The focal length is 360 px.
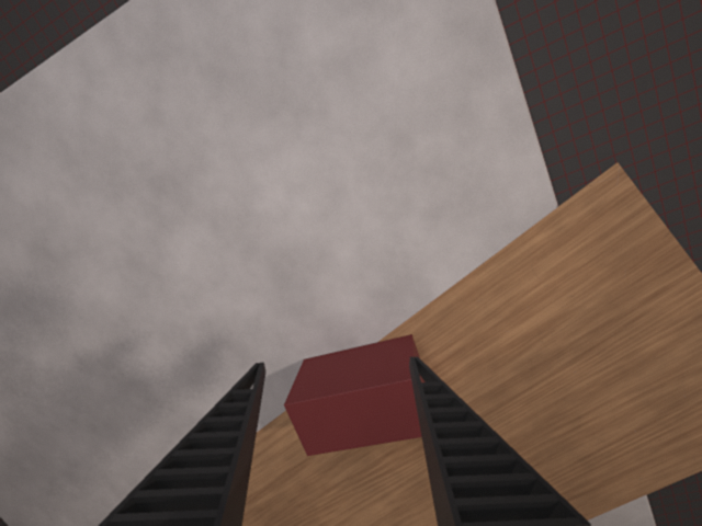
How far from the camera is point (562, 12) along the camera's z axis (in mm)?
746

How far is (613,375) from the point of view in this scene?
0.976ft

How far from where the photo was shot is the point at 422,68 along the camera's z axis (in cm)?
24.5

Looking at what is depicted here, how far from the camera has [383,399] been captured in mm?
260

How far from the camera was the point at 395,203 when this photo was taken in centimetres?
27.6

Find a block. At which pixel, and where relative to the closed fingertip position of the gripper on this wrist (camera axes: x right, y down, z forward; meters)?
(355, 398), offset (0.009, 0.058, 0.121)

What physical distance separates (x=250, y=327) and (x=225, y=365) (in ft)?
0.17

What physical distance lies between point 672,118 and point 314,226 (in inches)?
36.02

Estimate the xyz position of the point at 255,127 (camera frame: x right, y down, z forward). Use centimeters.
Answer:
(-7.1, -10.1, 27.1)

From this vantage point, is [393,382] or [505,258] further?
[505,258]

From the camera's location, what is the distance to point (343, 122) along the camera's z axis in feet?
0.86

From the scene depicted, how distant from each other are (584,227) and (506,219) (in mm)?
55

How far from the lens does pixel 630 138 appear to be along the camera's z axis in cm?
80.3

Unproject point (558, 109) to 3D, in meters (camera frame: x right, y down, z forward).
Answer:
(0.458, -0.339, 0.802)

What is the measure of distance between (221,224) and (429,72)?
0.636 ft

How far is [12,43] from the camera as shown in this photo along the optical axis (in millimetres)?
908

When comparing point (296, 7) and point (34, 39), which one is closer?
point (296, 7)

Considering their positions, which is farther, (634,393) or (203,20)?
(634,393)
